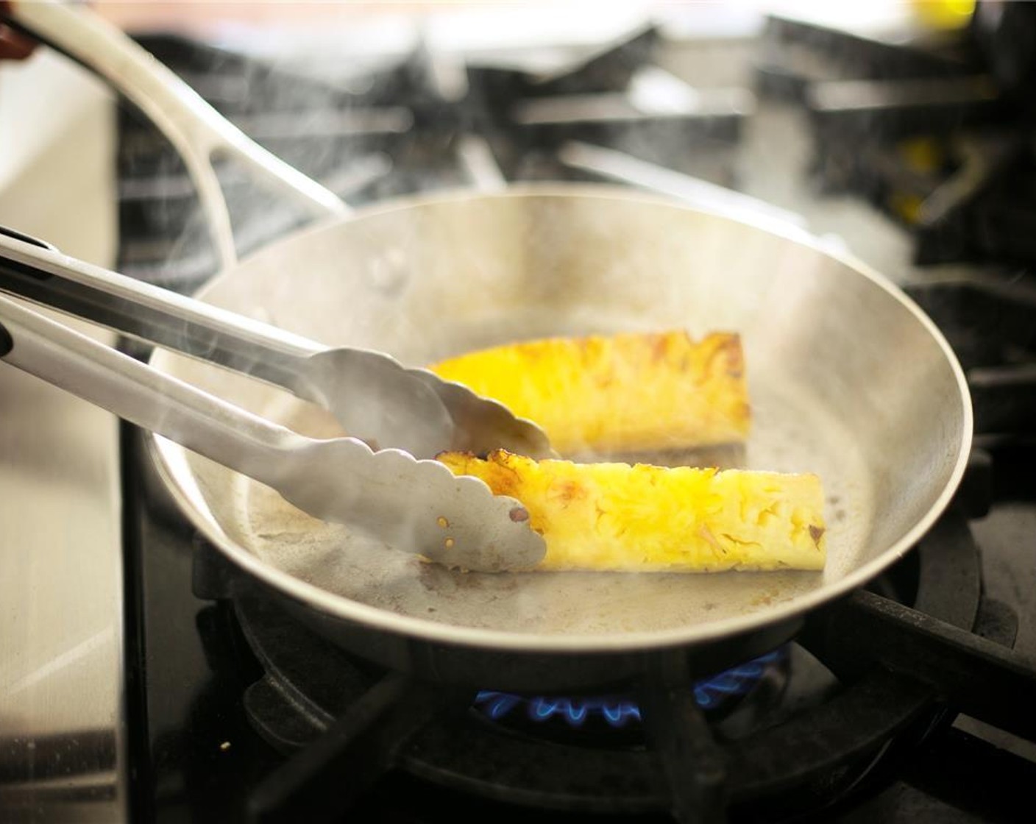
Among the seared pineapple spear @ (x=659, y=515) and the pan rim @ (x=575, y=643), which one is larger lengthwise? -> The pan rim
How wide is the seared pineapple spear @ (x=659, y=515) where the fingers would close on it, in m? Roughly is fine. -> 0.03 m
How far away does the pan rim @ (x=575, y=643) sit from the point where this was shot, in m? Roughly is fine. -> 0.38 m
